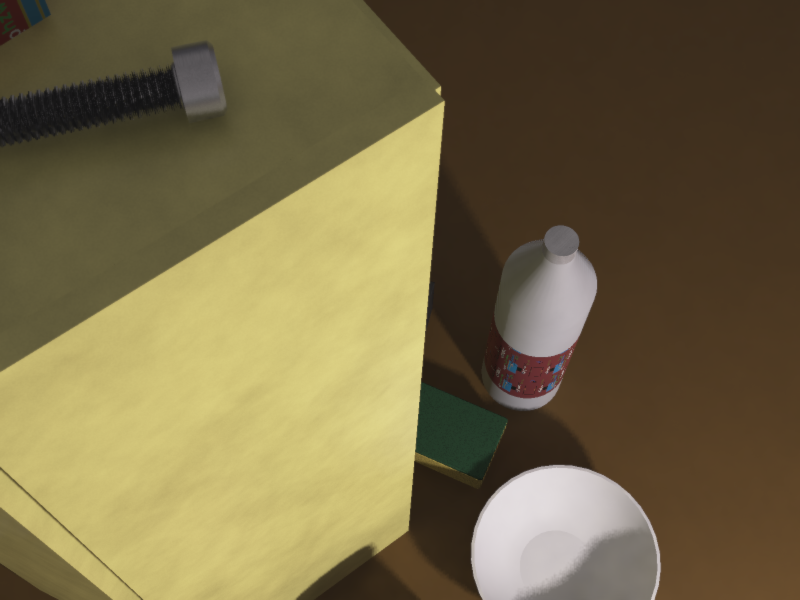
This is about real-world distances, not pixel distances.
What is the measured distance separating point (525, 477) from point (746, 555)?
0.248 m

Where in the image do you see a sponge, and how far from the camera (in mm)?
(456,436), 1160 mm

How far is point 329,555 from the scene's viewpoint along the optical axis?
1.011 meters

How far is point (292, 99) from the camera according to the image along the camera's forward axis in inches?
18.42

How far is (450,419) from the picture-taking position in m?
1.168

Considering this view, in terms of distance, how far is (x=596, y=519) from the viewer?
1148mm

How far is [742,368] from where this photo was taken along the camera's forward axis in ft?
4.067

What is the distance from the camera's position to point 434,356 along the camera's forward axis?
48.85 inches

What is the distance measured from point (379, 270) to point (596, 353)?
0.721 meters

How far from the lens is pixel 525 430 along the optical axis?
120.5 centimetres

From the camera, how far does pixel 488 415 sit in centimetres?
117.0

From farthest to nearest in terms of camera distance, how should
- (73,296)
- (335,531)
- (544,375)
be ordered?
(544,375), (335,531), (73,296)

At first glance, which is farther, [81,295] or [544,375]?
[544,375]

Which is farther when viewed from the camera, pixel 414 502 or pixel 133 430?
pixel 414 502

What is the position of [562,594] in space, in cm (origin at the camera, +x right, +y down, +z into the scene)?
(16.5, 29.9, 112.7)

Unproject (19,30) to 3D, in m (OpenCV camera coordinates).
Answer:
(-0.164, -0.116, 0.478)

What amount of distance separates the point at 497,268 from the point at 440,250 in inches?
2.75

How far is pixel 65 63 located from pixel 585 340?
866 mm

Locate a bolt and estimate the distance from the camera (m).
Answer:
[119, 98], 0.441 m
